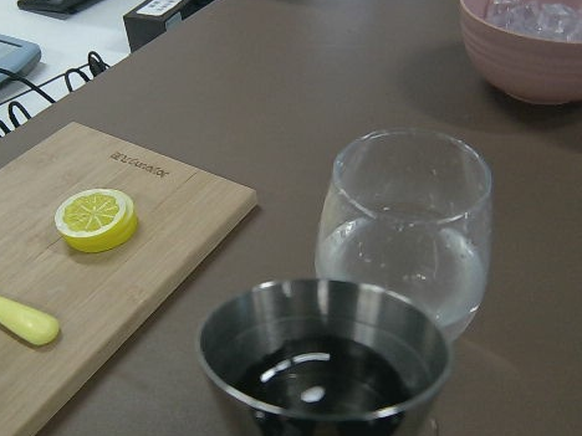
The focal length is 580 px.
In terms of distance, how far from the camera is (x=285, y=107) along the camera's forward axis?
2.107 ft

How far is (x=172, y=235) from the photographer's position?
0.473 metres

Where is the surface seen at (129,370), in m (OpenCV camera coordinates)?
(-0.111, 0.106, 0.397)

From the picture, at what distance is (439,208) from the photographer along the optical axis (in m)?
0.257

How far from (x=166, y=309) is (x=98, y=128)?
279mm

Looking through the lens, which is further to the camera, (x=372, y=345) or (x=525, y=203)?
(x=525, y=203)

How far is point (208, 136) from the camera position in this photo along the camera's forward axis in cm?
60.7

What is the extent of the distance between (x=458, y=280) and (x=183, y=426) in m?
0.217

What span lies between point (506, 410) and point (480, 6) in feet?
1.523

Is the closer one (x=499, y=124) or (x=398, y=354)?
(x=398, y=354)

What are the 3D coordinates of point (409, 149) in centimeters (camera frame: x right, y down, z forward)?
(5.2, -3.0, 25.7)

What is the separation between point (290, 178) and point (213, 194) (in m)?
0.080

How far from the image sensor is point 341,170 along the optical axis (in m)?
0.243

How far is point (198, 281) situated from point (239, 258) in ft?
0.128

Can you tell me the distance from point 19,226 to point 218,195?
0.564 feet

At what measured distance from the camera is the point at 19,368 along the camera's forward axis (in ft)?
1.252

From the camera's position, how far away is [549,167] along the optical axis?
1.787 feet

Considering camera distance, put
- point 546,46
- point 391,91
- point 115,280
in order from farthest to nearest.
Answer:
point 391,91, point 546,46, point 115,280

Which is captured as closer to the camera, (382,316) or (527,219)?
(382,316)

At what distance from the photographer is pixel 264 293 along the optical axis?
21.5cm

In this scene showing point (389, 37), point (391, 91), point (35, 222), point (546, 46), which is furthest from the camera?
point (389, 37)

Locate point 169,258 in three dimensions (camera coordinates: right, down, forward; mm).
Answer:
(-96, 32, 453)

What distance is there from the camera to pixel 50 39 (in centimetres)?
104.5
